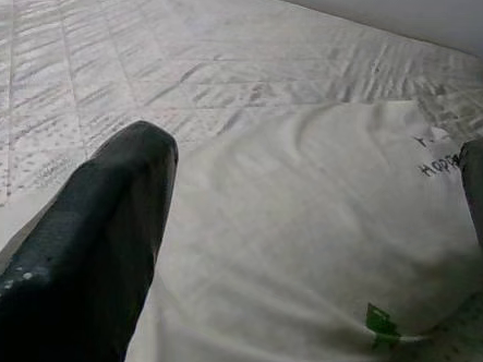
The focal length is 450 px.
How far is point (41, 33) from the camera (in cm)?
89.8
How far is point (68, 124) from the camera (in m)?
0.670
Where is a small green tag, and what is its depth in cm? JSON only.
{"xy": [378, 323], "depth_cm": 35.4}
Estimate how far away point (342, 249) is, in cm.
36.9
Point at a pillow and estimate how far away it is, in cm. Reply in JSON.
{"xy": [321, 242], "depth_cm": 36.6}
